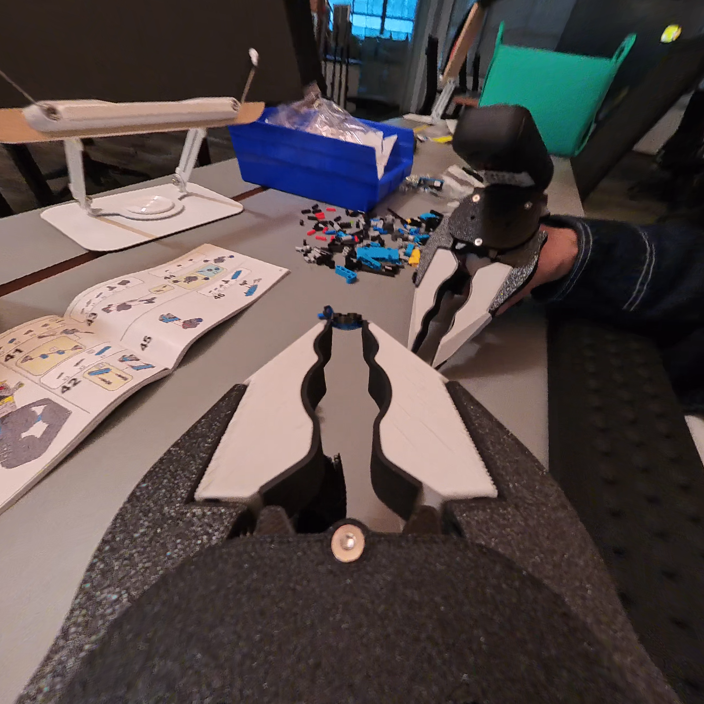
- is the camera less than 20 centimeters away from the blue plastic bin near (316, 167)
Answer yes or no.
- No.
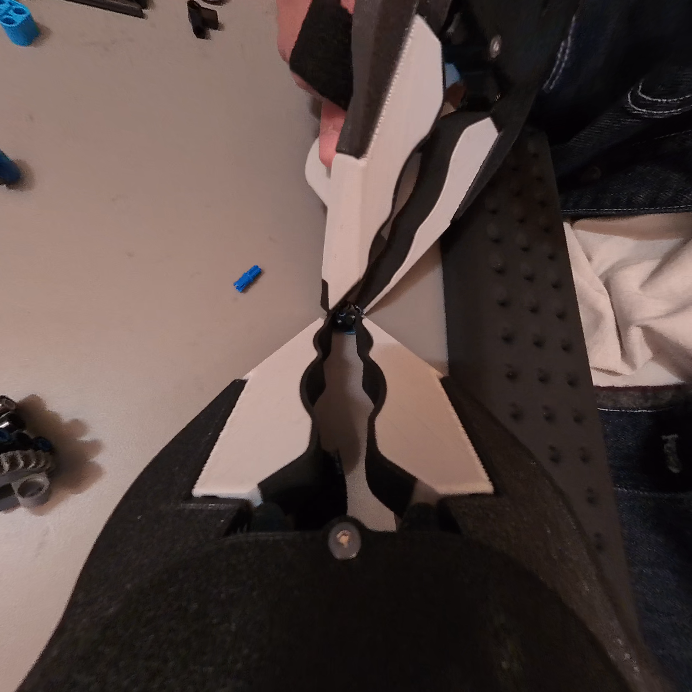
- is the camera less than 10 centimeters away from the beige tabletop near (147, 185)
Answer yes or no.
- No.
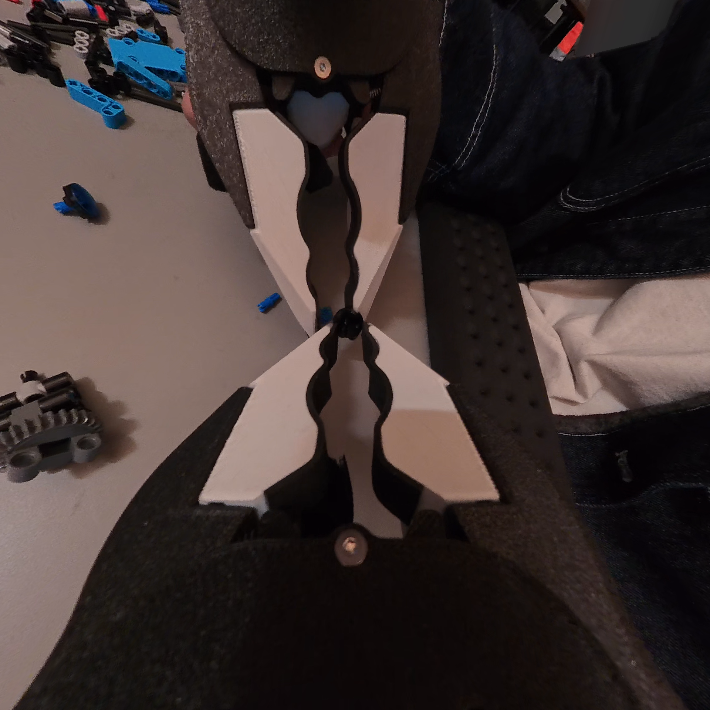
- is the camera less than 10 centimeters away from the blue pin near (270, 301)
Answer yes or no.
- No.
